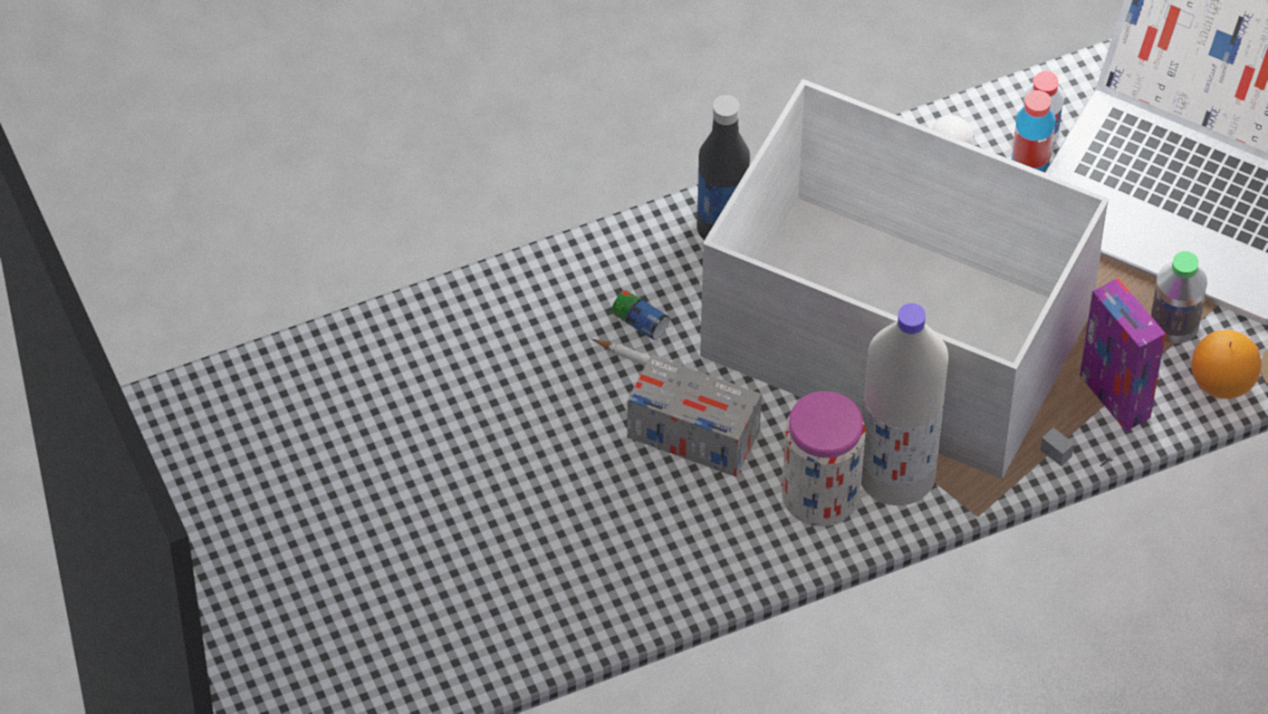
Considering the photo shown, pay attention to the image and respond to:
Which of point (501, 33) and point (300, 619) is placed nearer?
point (300, 619)

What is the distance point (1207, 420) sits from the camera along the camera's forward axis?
16.993ft

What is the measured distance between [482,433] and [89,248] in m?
1.471

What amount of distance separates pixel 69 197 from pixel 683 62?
922 mm

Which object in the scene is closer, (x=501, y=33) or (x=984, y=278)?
(x=984, y=278)

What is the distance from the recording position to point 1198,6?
5349 mm

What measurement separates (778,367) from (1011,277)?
313 mm

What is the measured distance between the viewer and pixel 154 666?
4872 millimetres

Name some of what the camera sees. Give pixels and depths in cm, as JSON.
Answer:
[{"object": "jar", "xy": [822, 458], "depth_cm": 498.3}]

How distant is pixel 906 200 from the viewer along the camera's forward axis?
525.7 cm

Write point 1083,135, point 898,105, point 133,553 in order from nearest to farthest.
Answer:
point 133,553 < point 1083,135 < point 898,105

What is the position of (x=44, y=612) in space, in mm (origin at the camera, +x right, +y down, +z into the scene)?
(-798, 345, 6135)

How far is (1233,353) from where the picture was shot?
5144 mm

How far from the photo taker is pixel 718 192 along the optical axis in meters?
5.231

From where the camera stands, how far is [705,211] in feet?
17.303

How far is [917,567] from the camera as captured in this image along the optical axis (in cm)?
618.2

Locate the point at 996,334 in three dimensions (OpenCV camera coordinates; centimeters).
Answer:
(42.0, -2.6, 524.2)

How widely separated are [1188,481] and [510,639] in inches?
61.17
